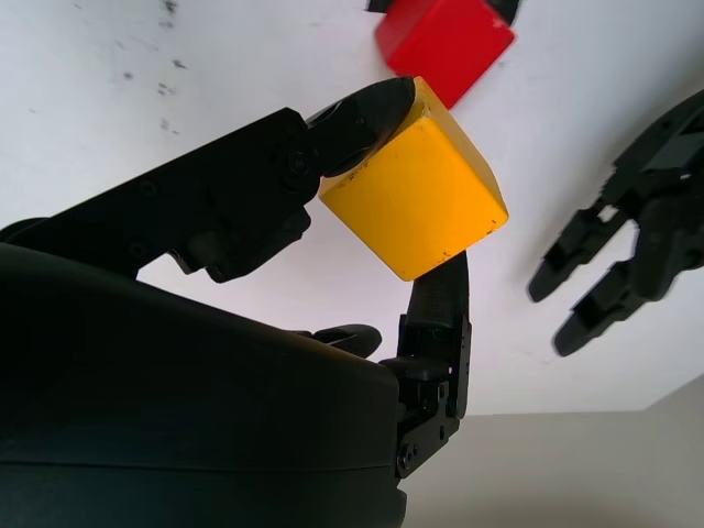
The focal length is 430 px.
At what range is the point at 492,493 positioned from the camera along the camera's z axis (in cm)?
86.0

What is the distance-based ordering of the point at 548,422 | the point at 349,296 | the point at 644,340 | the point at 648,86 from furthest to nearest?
1. the point at 548,422
2. the point at 644,340
3. the point at 349,296
4. the point at 648,86

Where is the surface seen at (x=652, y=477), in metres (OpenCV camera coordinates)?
(0.593, 0.433, 0.871)

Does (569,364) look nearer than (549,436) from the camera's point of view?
Yes

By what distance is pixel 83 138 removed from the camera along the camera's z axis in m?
0.28

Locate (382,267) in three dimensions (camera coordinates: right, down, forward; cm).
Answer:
(2.0, 0.3, 41.8)

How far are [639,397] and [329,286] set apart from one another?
0.72 meters

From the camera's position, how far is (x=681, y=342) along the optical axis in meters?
0.65

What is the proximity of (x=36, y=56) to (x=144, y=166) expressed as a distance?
0.269 feet

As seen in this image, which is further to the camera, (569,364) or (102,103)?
(569,364)

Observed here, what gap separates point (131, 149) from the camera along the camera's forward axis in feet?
0.94

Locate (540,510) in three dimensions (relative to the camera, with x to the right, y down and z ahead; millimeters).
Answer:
(365, 501, 872)

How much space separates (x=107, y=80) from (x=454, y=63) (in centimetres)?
19.9

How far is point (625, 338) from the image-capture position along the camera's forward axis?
1.991 feet

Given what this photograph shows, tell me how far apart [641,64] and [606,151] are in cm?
7.0

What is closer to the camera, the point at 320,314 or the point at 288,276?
the point at 288,276

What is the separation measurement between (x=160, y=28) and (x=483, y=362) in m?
0.54

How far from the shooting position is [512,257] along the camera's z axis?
1.418 feet

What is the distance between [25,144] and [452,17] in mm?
271

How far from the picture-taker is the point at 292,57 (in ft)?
0.83

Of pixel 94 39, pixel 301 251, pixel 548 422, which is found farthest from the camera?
pixel 548 422

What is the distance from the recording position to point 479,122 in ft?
1.00

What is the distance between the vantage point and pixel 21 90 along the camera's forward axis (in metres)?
0.25
